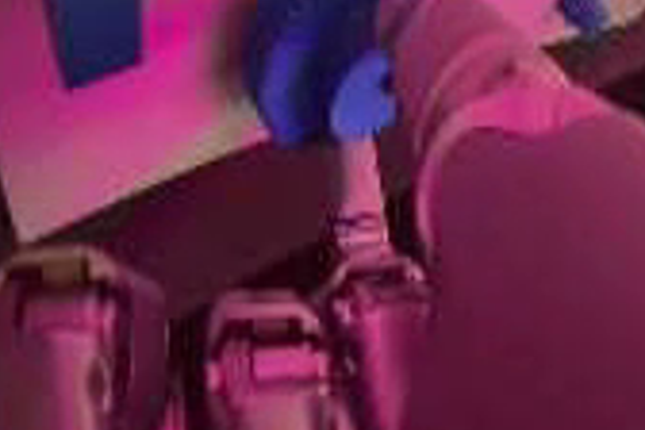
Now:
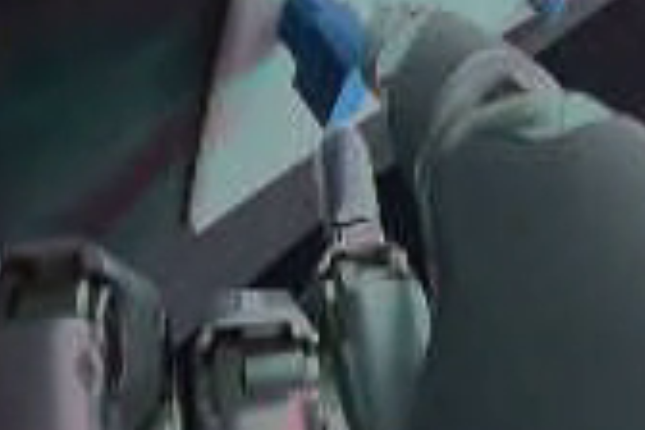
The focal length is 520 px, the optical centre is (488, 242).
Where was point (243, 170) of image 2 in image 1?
[98, 163]
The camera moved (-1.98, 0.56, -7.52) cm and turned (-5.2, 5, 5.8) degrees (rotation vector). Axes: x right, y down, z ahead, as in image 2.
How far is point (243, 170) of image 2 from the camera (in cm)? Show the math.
Same point in image 1: (98, 163)
Lens distortion: too large to triangulate
Depth: about 17.1 cm
